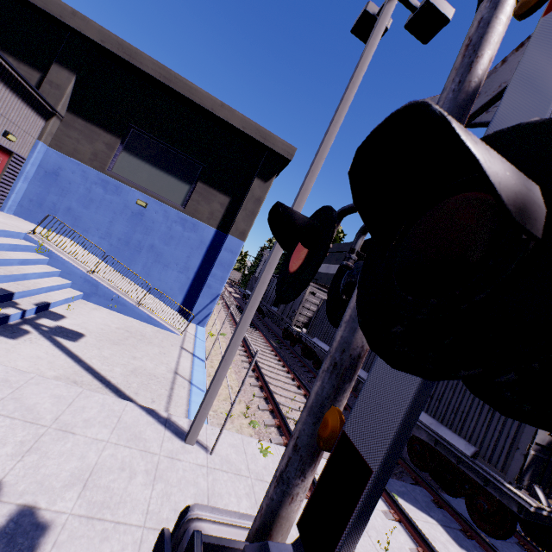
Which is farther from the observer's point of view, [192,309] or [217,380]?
[192,309]

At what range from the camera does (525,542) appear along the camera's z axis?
6867 millimetres

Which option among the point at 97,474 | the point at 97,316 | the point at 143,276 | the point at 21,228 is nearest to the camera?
the point at 97,474

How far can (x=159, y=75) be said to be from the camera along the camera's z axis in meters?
12.9

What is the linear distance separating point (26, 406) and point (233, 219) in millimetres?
12120

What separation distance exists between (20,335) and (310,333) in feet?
45.4

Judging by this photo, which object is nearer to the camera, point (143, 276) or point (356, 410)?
point (356, 410)

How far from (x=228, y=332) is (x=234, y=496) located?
11962 millimetres

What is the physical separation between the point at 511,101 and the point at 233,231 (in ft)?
46.0

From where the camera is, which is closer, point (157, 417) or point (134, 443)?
point (134, 443)

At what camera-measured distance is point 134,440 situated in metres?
4.54

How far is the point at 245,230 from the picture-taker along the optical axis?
1483 centimetres

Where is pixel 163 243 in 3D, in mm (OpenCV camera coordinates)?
(-5821, -1673, 14273)

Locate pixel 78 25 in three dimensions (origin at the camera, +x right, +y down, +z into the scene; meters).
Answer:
(-8.56, -10.84, 11.94)

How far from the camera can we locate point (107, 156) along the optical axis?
43.9ft

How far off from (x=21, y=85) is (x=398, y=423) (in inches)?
615

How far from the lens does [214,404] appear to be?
7.16 m

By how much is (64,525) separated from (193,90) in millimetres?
15638

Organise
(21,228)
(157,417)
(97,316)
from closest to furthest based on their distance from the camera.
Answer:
1. (157,417)
2. (97,316)
3. (21,228)

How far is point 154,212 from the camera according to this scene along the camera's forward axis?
14086 millimetres

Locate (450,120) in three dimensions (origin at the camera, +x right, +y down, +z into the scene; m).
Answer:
(0.35, -0.31, 0.56)

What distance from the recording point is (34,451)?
3.58m

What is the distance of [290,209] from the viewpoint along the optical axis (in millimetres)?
1799
